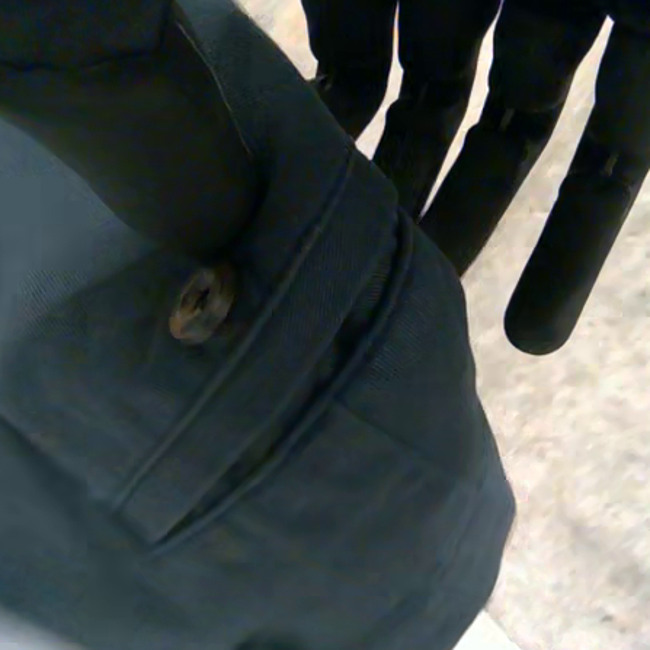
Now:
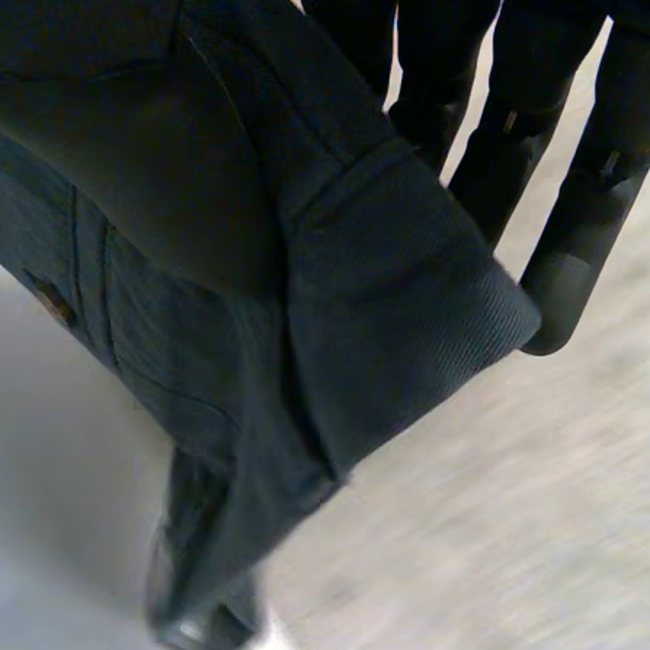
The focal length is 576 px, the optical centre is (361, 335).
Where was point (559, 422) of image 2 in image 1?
[600, 355]
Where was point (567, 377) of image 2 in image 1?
[601, 319]
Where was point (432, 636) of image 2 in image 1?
[534, 524]
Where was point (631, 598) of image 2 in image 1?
out of view
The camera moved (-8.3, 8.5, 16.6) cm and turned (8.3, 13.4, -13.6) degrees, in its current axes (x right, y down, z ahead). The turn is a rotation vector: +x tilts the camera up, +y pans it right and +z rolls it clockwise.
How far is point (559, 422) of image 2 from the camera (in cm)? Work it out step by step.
Same point in image 1: (600, 355)
Lens distortion: small
Without the rotation = (600, 355) rotated by (-8.3, -13.4, 13.6) degrees = (438, 473)
Shift in x = 438 - 559 = -121 px
Pixels from centre = 438 - 361 = 77 px
Depth = (focal length * move right - pixels from centre * move ahead) / shift = (576 * (-8.3) - 77 * 16.6) / (-121) = (-4780.8 - 1278.2) / (-121) = -6059 / (-121) = 50.1 cm
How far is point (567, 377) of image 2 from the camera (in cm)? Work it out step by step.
Same point in image 1: (601, 319)
Lens distortion: small
Without the rotation = (601, 319) rotated by (-8.3, -13.4, 13.6) degrees = (445, 439)
Shift in x = 445 - 567 = -122 px
Pixels from centre = 445 - 361 = 84 px
Depth = (focal length * move right - pixels from centre * move ahead) / shift = (576 * (-8.3) - 84 * 16.6) / (-122) = (-4780.8 - 1394.4) / (-122) = -6175.2 / (-122) = 50.6 cm
